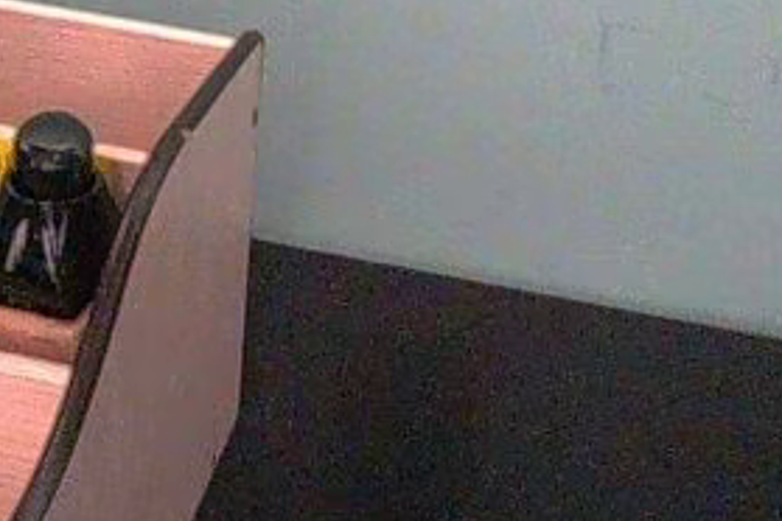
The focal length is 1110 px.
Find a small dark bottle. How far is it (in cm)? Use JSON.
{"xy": [51, 211], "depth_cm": 23.4}
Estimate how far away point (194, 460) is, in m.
0.328
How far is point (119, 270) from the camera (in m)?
0.227
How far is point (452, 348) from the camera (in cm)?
42.8
